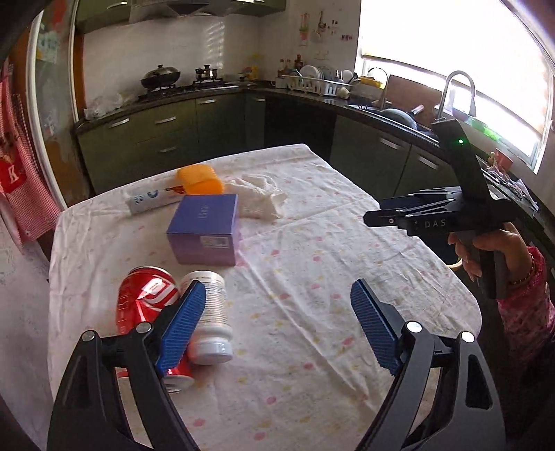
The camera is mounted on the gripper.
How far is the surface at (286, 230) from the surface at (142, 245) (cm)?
~21.4 cm
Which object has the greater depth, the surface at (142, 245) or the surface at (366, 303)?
The surface at (142, 245)
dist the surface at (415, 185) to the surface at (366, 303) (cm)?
~84.9 cm
